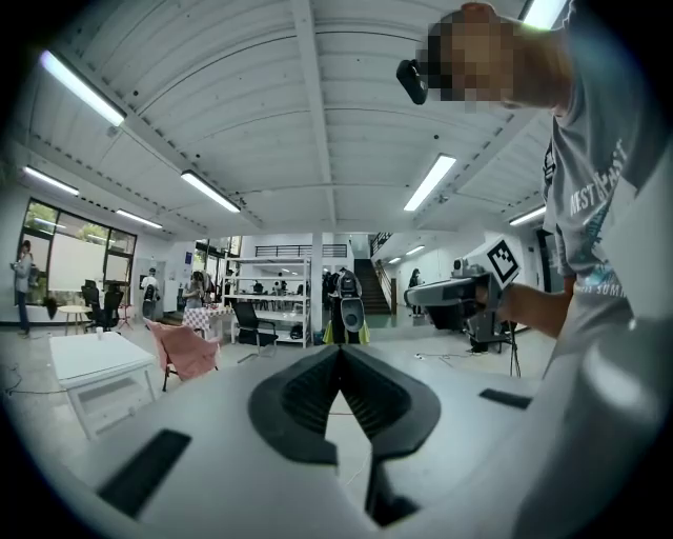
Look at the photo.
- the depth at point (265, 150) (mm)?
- Approx. 1552 mm
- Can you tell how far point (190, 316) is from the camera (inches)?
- Approx. 83.3 in
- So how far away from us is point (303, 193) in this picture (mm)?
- Approx. 2562 mm
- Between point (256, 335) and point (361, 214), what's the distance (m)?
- Approx. 3.052 m
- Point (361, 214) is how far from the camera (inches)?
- Approx. 132.7 in
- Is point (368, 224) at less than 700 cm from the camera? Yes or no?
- Yes
